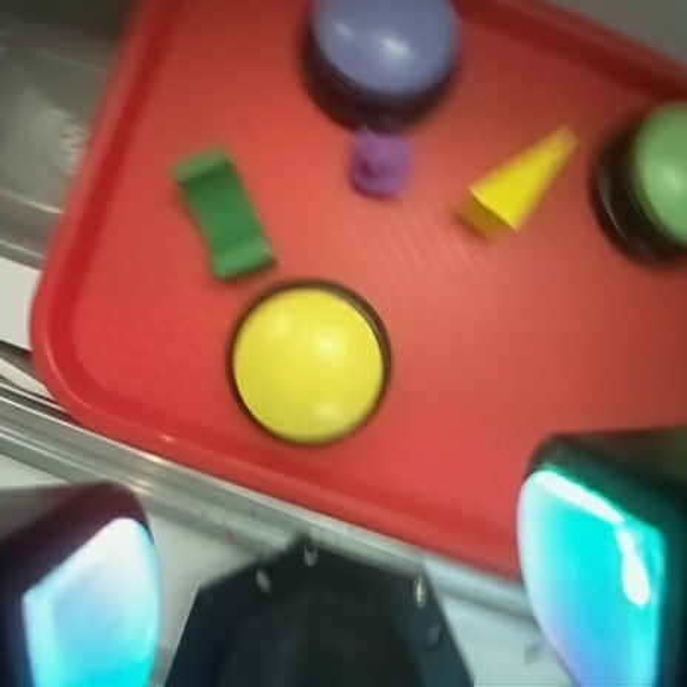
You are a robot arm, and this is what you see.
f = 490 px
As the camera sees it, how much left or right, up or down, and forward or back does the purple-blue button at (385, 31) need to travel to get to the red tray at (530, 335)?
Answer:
83 millimeters to the right, 146 millimeters down, 37 millimeters forward
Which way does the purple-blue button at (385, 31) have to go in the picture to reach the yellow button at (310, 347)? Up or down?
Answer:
down
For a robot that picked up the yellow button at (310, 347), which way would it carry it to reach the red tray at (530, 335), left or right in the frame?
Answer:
right
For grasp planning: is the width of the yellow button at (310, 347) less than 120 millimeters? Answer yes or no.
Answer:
yes
